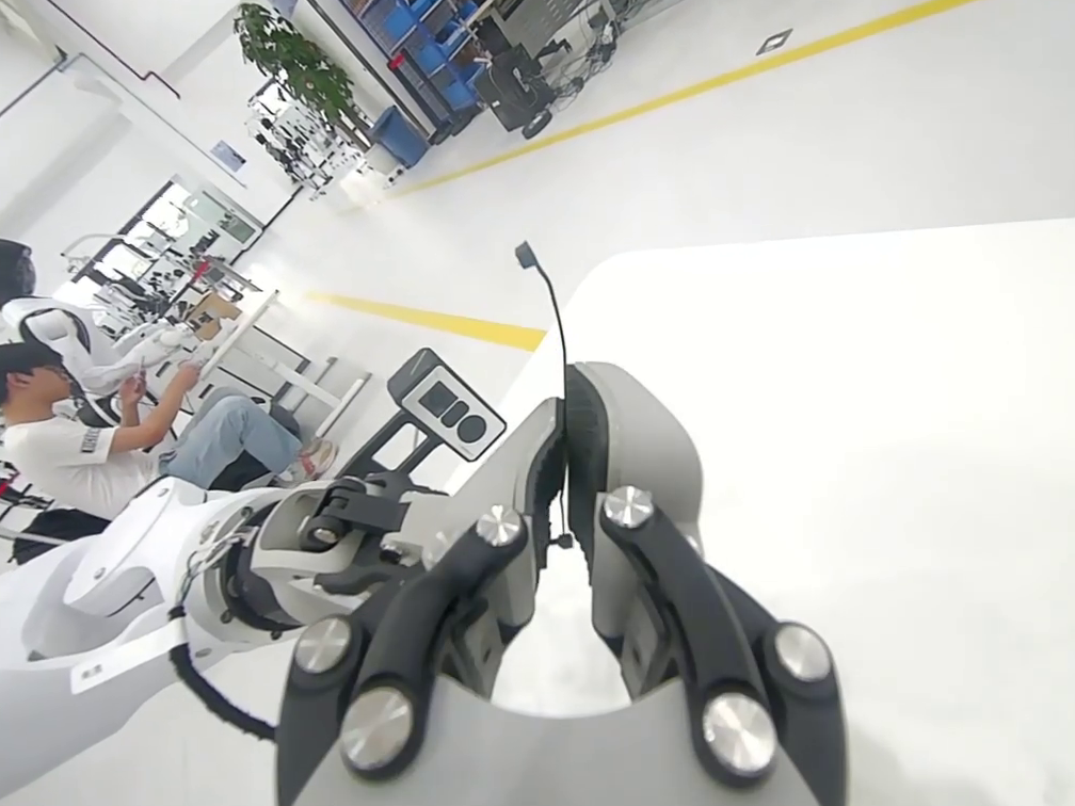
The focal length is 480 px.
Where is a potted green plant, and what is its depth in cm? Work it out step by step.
Pixel: (277, 48)
Endpoints: (287, 91), (320, 48)
Size in pixels = √((320 − 287)² + (91 − 48)²) = 54 px
Actual size ≈ 51.4 cm
Depth = focal length × actual size ÷ size in pixels = 480 × 51.4 ÷ 54 = 456.9 cm
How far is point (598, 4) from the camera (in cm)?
373.7
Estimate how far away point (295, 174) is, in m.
5.592
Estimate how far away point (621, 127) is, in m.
2.575
